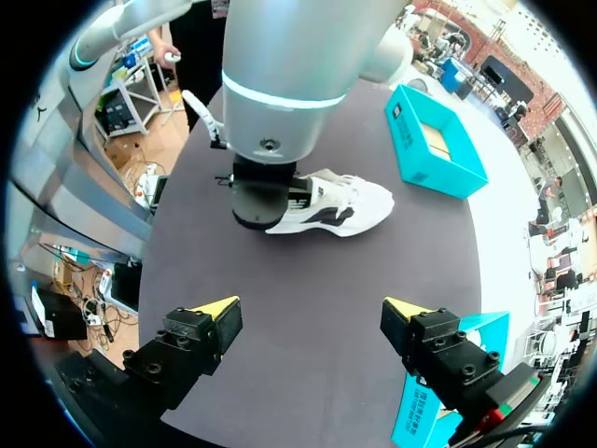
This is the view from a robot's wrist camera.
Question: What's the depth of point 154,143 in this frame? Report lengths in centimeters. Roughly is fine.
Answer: 124

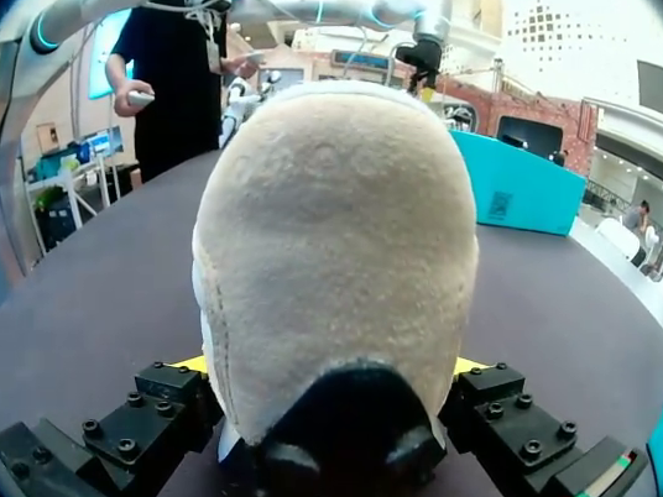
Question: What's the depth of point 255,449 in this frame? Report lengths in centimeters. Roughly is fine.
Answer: 5

